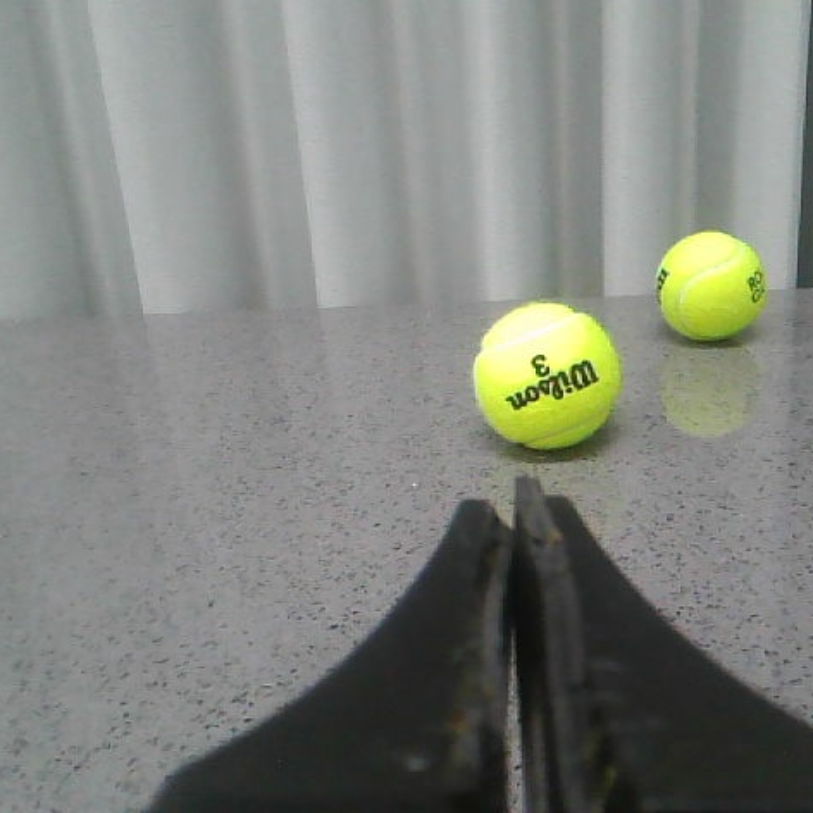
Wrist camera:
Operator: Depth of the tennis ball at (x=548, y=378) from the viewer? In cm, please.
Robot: 36.3
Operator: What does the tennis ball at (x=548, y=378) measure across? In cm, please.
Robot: 6.4
